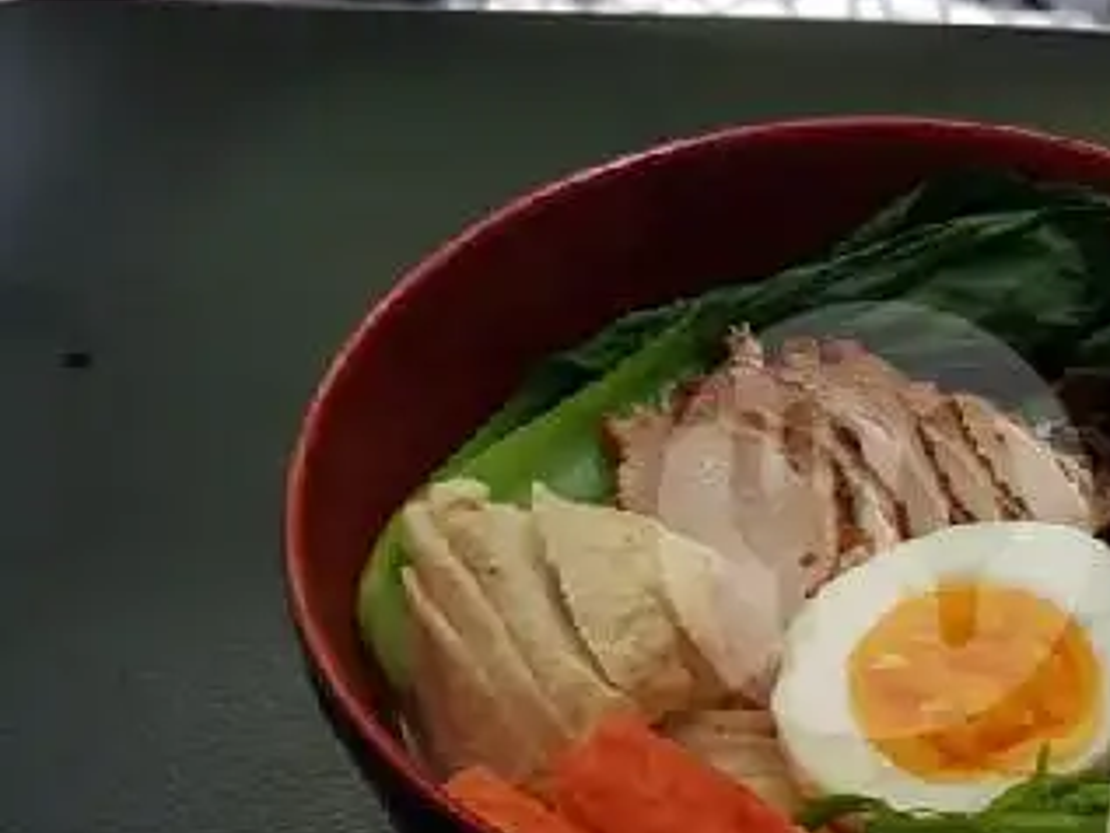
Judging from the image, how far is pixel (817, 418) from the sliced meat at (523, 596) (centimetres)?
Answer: 6.1 centimetres
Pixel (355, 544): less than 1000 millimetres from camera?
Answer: yes
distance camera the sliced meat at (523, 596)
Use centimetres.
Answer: 57.5 centimetres
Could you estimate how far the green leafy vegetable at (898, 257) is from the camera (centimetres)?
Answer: 61.6 centimetres
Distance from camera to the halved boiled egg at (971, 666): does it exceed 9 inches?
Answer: yes
